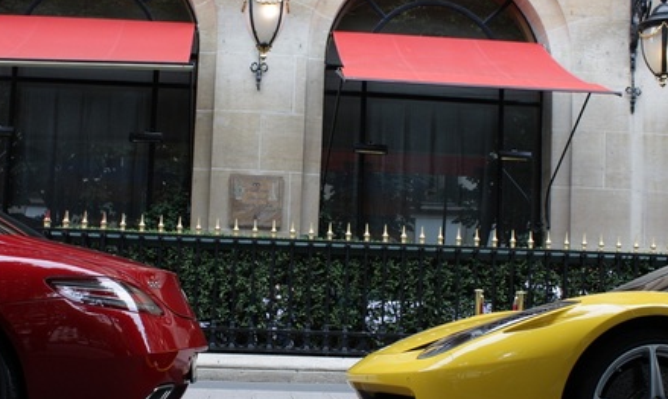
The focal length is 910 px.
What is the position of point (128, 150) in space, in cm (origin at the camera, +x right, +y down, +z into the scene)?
(-299, -72, 1311)

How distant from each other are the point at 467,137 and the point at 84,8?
19.6ft

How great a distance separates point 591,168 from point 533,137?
1.29 metres

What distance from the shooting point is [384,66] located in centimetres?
1151

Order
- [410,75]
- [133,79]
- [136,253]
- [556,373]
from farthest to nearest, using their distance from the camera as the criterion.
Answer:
[133,79], [410,75], [136,253], [556,373]

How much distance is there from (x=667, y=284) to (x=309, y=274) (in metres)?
4.34

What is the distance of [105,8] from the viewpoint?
13.2 meters

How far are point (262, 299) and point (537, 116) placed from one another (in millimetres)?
6537

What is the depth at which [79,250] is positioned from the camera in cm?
481

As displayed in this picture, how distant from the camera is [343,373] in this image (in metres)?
8.63

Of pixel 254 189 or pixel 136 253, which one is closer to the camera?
pixel 136 253

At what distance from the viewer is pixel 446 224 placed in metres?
13.3

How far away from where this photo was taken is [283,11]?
36.1ft

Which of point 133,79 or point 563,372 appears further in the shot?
point 133,79

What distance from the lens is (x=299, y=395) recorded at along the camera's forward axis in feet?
24.8

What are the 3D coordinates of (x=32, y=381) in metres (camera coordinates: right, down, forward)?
(-1.39, 0.84, 4.12)

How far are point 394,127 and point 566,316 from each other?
9.26 metres

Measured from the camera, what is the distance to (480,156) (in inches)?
538

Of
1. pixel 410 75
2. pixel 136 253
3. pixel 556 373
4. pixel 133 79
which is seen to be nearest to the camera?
pixel 556 373

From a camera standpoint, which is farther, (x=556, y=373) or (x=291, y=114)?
(x=291, y=114)

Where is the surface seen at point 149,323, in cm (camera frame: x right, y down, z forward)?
(-89, 60, 433)

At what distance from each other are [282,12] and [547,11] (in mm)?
4325

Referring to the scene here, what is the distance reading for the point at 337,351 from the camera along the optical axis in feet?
29.0
